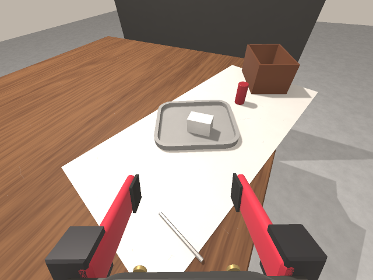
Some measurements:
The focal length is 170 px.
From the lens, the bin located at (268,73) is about 396 mm away.
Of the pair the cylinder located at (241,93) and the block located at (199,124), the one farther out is the cylinder.
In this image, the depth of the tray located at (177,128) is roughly 351 mm.
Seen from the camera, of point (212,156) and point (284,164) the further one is point (284,164).
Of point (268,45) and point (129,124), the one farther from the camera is point (268,45).
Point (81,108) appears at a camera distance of 417 mm.
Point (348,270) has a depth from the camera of 698 mm.
